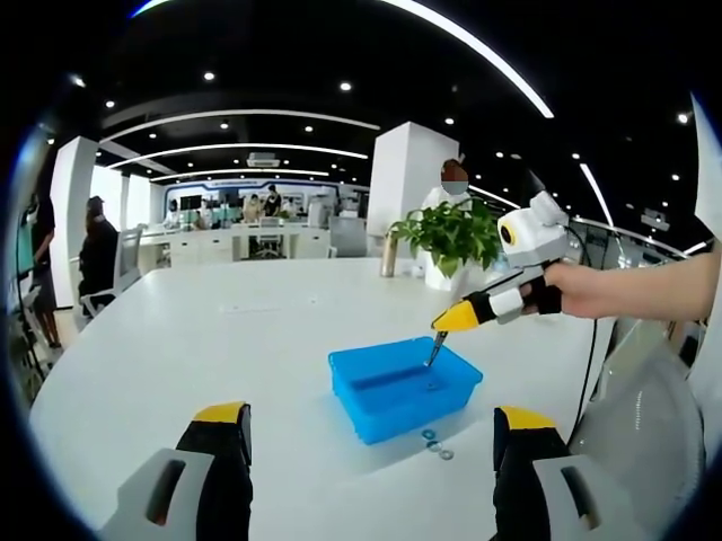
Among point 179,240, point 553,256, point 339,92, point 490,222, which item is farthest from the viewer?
point 339,92

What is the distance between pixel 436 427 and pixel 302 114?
12.889 ft

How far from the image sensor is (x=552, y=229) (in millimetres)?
198

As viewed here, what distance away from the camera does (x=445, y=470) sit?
0.19 m

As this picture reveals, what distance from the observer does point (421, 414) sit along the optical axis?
0.24 meters

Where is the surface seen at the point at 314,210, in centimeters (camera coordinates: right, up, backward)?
(-87.9, 118.7, -320.5)

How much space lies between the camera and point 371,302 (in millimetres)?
639

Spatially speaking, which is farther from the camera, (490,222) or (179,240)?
(179,240)

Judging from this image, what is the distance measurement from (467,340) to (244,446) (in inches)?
18.85

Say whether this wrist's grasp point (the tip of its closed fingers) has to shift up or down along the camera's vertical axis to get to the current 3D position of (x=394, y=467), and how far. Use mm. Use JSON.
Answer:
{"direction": "down", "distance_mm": 120}

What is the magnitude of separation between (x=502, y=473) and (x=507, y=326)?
592mm

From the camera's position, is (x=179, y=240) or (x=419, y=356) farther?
(x=179, y=240)

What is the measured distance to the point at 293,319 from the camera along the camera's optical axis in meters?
0.49

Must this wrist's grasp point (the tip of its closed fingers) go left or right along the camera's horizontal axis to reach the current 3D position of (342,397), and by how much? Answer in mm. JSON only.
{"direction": "left", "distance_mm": 42}

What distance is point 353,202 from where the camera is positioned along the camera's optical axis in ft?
16.37

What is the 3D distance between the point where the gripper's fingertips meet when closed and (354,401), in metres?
0.12

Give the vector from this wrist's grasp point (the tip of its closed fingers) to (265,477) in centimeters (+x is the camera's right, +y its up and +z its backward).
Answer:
(-10.8, -11.9, -4.2)

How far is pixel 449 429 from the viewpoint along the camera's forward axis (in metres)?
0.24

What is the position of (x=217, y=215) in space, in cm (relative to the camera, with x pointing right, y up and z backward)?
(-354.4, 172.1, -426.9)

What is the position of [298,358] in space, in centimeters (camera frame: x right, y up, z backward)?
(-12.5, -10.9, -36.2)

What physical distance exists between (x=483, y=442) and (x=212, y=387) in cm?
36.3

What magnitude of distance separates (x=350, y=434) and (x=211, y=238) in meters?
2.56

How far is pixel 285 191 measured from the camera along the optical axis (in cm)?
464.4

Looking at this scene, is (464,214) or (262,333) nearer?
(262,333)

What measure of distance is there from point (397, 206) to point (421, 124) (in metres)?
1.39

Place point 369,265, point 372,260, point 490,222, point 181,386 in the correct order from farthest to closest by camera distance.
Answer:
1. point 372,260
2. point 369,265
3. point 490,222
4. point 181,386

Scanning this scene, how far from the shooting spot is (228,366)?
1.005 ft
